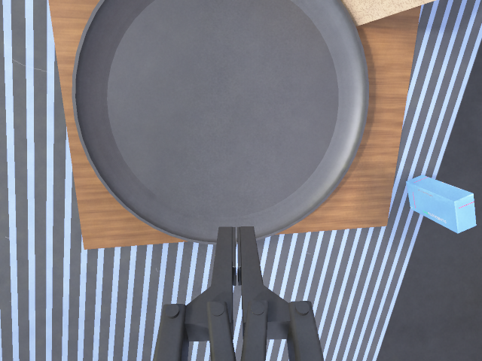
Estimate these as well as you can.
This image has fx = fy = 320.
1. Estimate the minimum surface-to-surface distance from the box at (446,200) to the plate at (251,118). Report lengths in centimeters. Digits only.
7.9
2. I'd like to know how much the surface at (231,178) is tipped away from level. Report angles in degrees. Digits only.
0
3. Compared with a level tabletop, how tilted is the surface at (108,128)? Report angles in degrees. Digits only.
21
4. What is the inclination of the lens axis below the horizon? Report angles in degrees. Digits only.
70
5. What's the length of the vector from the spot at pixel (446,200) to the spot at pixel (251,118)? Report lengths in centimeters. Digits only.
18.5
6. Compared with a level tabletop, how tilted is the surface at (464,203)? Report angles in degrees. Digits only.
1
